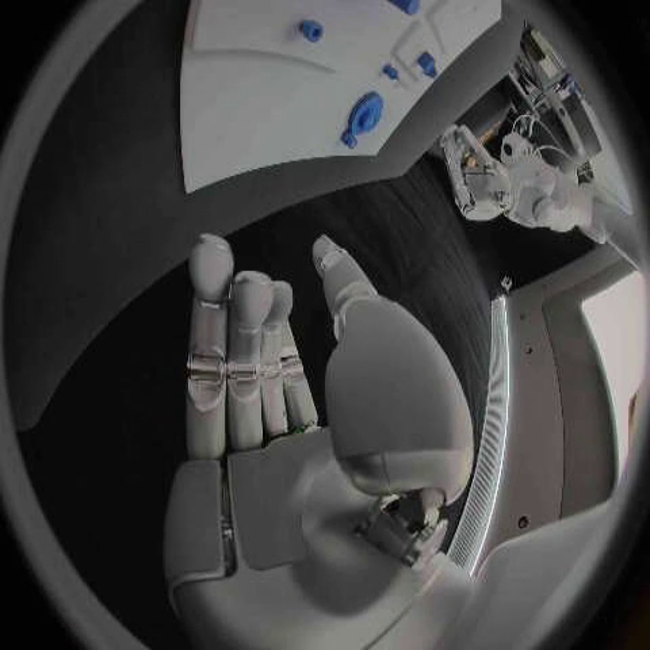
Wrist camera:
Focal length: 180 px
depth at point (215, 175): 5.9in
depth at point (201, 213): 7.3in
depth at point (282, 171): 9.0in
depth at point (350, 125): 8.2in
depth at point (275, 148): 7.0in
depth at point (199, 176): 5.3in
